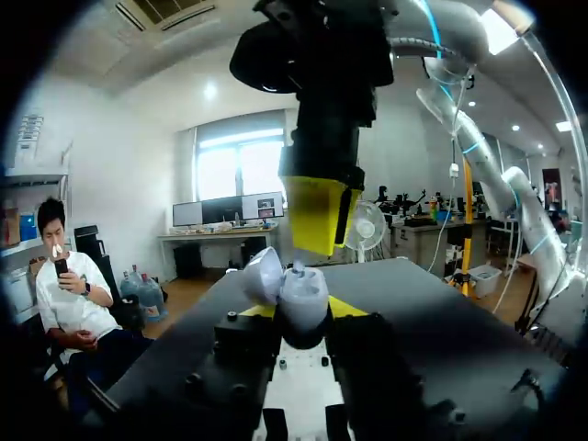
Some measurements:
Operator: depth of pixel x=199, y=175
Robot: 2.92 meters
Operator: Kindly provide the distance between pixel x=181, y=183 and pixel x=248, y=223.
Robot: 1.54 meters
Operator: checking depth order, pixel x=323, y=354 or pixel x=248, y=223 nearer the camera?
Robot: pixel x=323, y=354
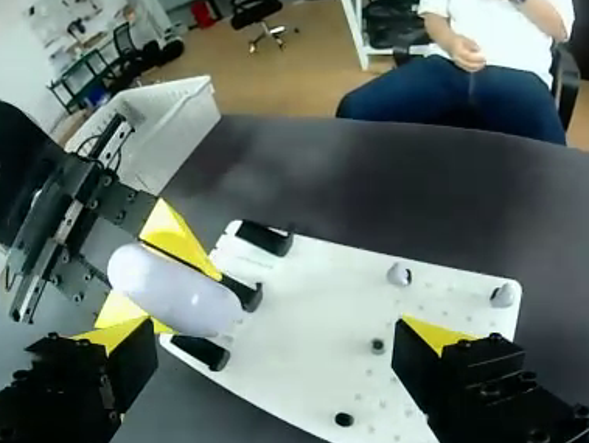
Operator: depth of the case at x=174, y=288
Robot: 0.11 meters
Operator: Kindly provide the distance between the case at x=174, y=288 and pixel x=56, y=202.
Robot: 0.10 meters
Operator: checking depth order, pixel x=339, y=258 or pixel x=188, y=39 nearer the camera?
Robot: pixel x=339, y=258
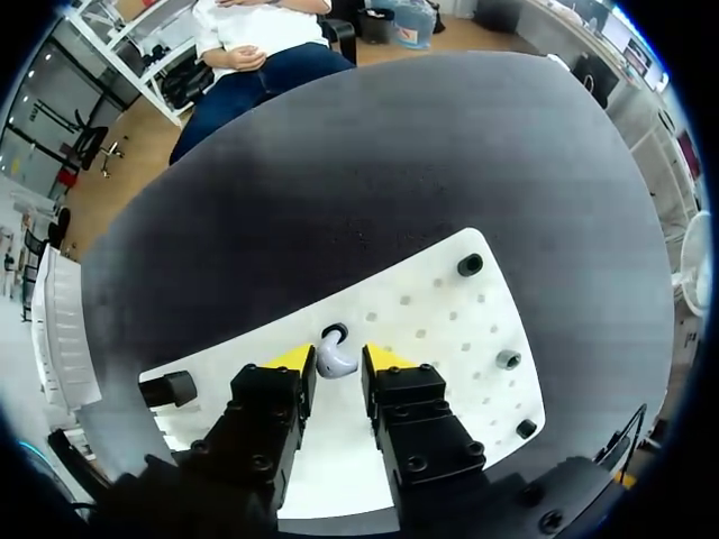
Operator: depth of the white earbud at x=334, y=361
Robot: 0.08 meters
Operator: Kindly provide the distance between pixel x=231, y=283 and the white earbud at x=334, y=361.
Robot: 0.10 meters
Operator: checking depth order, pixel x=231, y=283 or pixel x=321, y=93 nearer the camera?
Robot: pixel x=231, y=283
